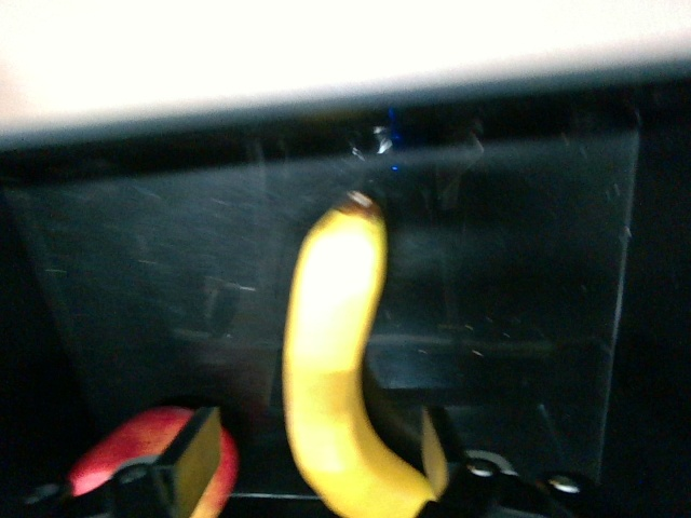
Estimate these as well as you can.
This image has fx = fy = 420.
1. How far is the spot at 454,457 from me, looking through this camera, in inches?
about 4.6 inches
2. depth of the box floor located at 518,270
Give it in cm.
about 19.3 centimetres
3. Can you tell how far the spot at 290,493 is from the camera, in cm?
about 26.0 centimetres
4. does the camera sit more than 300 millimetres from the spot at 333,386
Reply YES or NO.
NO
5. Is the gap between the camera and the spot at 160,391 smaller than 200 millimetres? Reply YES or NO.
NO
